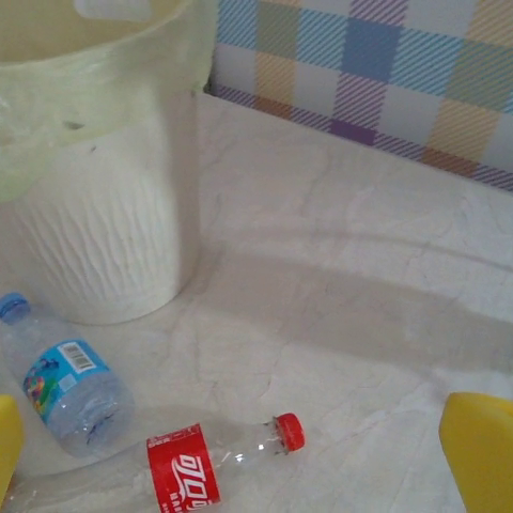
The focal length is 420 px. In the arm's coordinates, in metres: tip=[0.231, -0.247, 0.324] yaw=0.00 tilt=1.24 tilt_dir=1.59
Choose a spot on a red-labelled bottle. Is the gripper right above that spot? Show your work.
Red-labelled bottle: pixel (185, 465)
Where the gripper would land: below the image
Gap right in the image ≈ -0.041 m
Gap up in the image ≈ 0.070 m
Image right, in the arm's axes = (cos(yaw), sin(yaw)) = (cos(0.00), sin(0.00)) = (1.000, 0.000)
Image up, in the arm's axes = (-sin(yaw), cos(yaw)) = (0.000, 1.000)
Move = gap right × image right + gap up × image up = -0.041 × (1.000, 0.000) + 0.070 × (0.000, 1.000) = (-0.041, 0.070) m
New position = tip + move = (0.231, -0.247) + (-0.041, 0.070) = (0.190, -0.177) m
Length of the move = √((-0.041)² + 0.070²) = 0.081 m
Lined up (within 0.02 m)? 0.081 ≥ 0.02, so no
